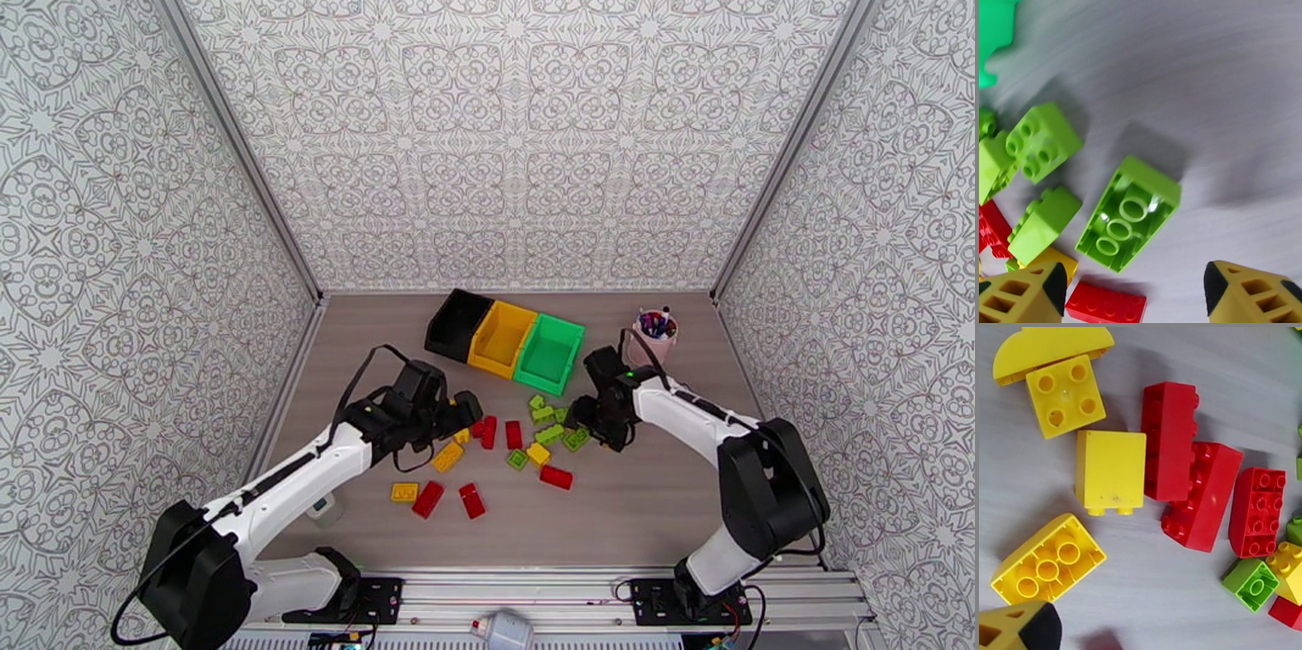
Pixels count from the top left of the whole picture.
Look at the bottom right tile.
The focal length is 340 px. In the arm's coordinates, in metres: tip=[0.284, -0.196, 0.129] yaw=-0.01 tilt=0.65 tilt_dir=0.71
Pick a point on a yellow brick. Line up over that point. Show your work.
Yellow brick: at (1048, 559)
Spot straight below the gripper: (1096, 544)
Offset right in the image ≈ -0.028 m
Offset up in the image ≈ -0.007 m
Image right, in the arm's axes = (cos(yaw), sin(yaw)) = (cos(-0.01), sin(-0.01)) = (1.000, -0.010)
Image up, in the arm's axes = (-sin(yaw), cos(yaw)) = (0.010, 1.000)
Move = offset right × image right + offset up × image up = -0.028 × (1.000, -0.010) + (-0.007) × (0.010, 1.000) = (-0.028, -0.007) m
New position = tip + move = (0.284, -0.196) + (-0.028, -0.007) = (0.256, -0.203) m
Distance to move = √((-0.028)² + (-0.007)²) = 0.029 m
Lined up already (within 0.02 m)? 0.029 ≥ 0.02, so no
